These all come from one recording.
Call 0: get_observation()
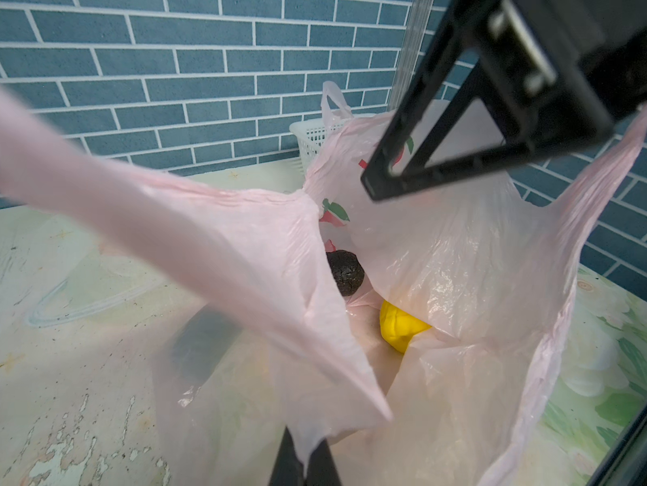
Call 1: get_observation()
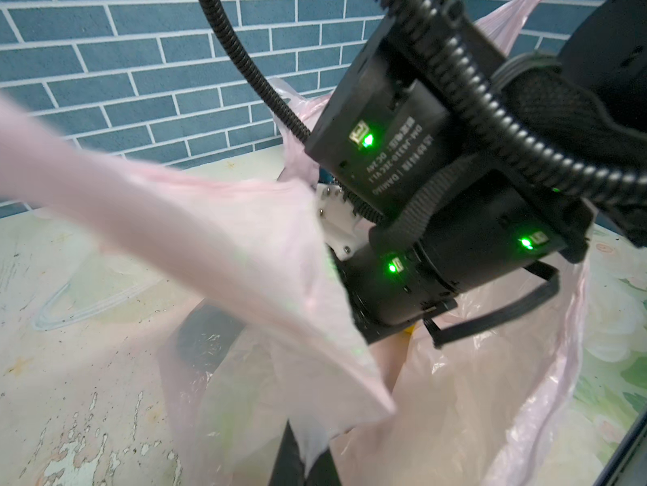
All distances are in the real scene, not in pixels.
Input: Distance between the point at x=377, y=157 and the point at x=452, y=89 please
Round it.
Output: approx 3 cm
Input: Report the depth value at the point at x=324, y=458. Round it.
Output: About 7 cm from the camera.
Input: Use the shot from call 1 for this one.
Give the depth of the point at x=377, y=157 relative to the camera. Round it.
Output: I'd estimate 9 cm.
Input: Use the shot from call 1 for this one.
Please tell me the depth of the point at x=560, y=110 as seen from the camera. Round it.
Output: I'd estimate 8 cm.
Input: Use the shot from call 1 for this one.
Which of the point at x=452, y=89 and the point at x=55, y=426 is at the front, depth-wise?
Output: Looks like the point at x=452, y=89.
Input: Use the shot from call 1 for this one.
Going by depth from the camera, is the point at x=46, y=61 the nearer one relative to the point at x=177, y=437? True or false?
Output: False
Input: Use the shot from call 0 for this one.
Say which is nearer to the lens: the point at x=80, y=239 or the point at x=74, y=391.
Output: Should be the point at x=74, y=391.
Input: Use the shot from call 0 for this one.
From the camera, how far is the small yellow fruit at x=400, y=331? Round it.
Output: About 30 cm from the camera.
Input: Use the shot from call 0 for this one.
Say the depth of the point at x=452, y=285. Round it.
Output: Looks like 25 cm.
